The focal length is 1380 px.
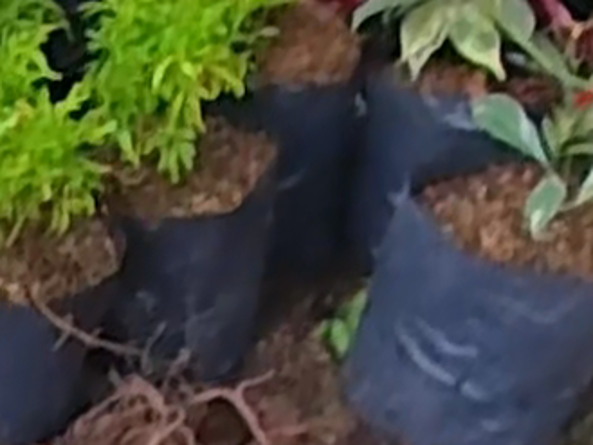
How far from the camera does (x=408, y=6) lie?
3.034 ft

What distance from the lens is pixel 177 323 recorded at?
870 millimetres

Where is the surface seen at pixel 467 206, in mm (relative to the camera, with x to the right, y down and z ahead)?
(107, -10, 897)

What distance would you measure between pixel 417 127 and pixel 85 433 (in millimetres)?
321

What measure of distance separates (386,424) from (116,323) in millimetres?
195

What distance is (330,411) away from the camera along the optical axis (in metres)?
0.920

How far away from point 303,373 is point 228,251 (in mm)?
128

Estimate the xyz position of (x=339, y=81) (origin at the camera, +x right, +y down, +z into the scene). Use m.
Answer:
(0.029, -0.097, 0.974)

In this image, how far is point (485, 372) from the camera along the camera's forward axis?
2.787 feet

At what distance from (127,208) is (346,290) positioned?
0.754 ft

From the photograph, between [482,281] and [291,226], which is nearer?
[482,281]

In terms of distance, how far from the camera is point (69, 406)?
32.45 inches

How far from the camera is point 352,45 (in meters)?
0.994

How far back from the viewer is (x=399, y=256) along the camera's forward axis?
33.93 inches

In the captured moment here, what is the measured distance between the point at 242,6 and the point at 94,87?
10.0cm

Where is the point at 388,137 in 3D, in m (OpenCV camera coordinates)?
(0.063, -0.058, 0.976)

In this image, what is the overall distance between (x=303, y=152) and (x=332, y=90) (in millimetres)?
47

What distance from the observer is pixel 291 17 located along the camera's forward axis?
1.019 metres

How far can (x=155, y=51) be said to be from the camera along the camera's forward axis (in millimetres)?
806

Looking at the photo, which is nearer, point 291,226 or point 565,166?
point 565,166

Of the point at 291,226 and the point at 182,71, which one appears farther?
the point at 291,226
